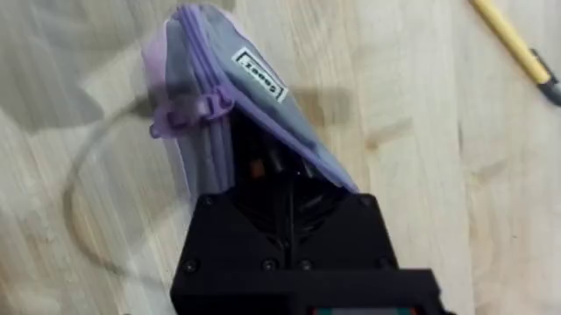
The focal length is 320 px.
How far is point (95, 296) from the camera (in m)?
0.259
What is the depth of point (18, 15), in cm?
21.4
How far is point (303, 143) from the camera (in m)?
0.174
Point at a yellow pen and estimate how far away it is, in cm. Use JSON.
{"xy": [527, 56], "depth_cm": 28.1}
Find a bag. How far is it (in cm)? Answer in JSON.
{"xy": [211, 75], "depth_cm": 18.0}
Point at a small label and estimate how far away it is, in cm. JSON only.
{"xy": [244, 58], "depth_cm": 18.3}
